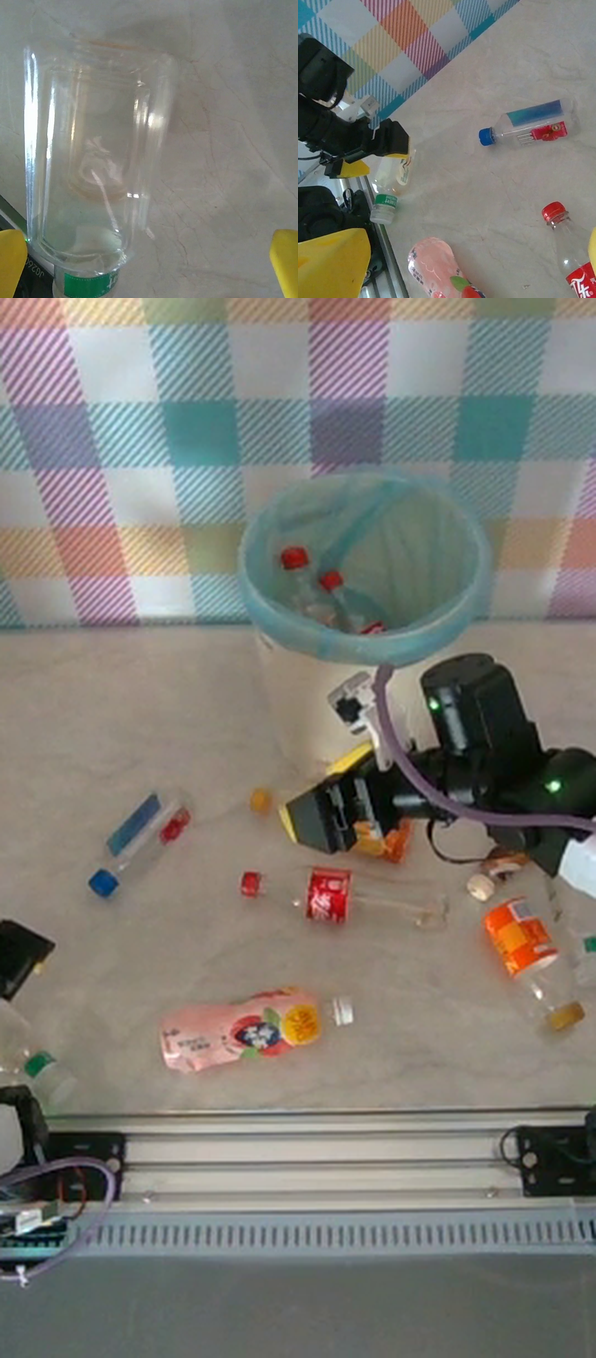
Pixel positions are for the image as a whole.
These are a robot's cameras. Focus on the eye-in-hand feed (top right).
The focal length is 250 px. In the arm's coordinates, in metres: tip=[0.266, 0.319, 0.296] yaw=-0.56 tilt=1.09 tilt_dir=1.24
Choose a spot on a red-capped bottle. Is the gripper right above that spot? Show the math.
Red-capped bottle: at (560, 239)
Spot straight below the gripper: (567, 289)
Error right in the image ≈ 0.003 m
Error up in the image ≈ 0.060 m
Image right, in the arm's axes = (cos(yaw), sin(yaw)) = (cos(-0.56), sin(-0.56)) = (0.847, -0.531)
Image up, in the arm's axes = (-sin(yaw), cos(yaw)) = (0.531, 0.847)
Move = error right × image right + error up × image up = 0.003 × (0.847, -0.531) + 0.060 × (0.531, 0.847) = (0.034, 0.049) m
New position = tip + move = (0.266, 0.319) + (0.034, 0.049) = (0.300, 0.368) m
Length of the move = √(0.034² + 0.049²) = 0.060 m
Lined up (within 0.02 m)? 0.060 ≥ 0.02, so no
